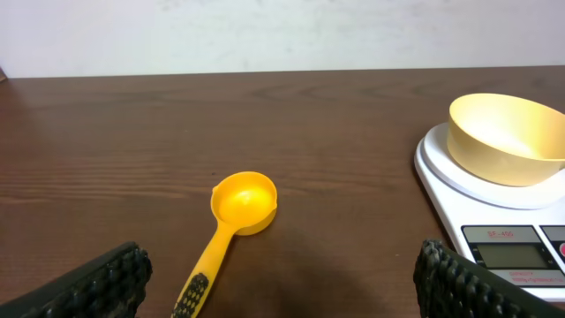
### For the surface at (278, 284) and the surface at (342, 65), which is farther from the camera?
The surface at (342, 65)

### Need depth of the dark wood table near (132, 151) from the camera. Write "missing" for anything that's not in the picture.
~0.386 meters

### Where in the image do you see the scale, and how far from the camera (in metres)? Write "missing" for anything that's not in the picture.
(441, 168), 0.301 meters

